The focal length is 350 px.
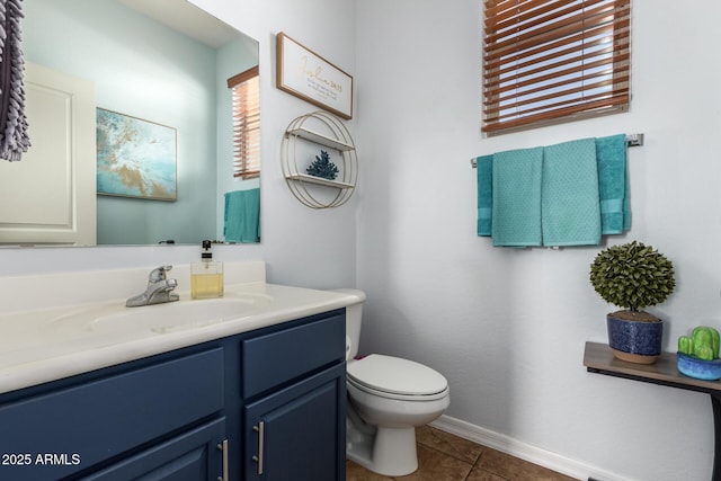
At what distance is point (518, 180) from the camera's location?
156 centimetres

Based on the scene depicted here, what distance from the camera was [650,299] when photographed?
1.21 metres

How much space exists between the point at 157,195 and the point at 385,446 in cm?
137

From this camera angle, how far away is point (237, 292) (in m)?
1.29

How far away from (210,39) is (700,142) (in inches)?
73.5

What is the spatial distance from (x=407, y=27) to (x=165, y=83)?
4.40 ft

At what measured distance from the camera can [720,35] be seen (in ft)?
4.02

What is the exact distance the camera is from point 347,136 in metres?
2.07

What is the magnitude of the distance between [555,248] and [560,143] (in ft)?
1.46

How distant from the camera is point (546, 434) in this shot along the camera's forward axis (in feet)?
5.14

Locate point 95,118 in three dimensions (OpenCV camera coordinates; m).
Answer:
(-0.82, -0.38, 1.08)

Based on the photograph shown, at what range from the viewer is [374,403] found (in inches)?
55.4

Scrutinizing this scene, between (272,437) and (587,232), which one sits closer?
(272,437)

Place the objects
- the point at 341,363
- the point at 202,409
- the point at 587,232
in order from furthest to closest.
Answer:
the point at 587,232 > the point at 341,363 > the point at 202,409

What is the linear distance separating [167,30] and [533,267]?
1.75m

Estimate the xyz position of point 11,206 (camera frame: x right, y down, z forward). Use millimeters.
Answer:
(-934, -91, 941)

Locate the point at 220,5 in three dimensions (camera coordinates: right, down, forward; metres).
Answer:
(-0.56, -0.94, 1.40)

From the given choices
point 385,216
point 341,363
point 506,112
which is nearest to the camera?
point 341,363

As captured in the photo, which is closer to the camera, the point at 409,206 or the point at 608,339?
the point at 608,339

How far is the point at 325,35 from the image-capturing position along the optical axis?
75.7 inches

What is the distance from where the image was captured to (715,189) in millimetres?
1230

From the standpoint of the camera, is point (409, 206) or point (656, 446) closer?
point (656, 446)

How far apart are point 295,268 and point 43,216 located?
38.5 inches
